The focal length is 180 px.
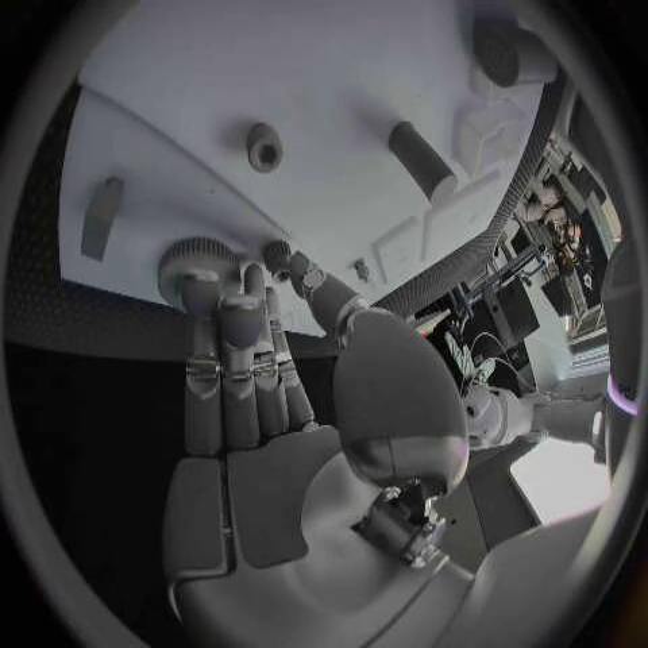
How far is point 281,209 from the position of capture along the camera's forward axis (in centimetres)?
9.3

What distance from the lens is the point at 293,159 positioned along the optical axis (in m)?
0.072

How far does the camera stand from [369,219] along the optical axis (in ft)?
0.455

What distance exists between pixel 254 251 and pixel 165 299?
0.073 meters

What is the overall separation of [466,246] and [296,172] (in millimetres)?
373

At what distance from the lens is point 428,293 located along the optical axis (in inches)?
18.76

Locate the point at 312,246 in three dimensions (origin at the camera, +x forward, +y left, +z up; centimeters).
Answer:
(14.0, 0.5, 5.0)

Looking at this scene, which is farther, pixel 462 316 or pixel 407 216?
pixel 462 316

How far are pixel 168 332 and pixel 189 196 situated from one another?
0.145 metres

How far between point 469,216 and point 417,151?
0.662 feet

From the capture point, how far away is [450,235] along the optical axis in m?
0.209

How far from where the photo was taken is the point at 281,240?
0.126 m

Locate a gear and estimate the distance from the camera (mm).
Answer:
[195, 263], 93 mm

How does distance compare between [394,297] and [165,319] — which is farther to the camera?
[394,297]

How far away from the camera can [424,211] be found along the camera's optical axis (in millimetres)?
149

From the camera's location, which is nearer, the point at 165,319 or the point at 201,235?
the point at 201,235

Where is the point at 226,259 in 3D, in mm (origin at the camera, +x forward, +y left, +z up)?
(104, 59, 33)

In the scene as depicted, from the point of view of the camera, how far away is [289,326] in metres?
0.266
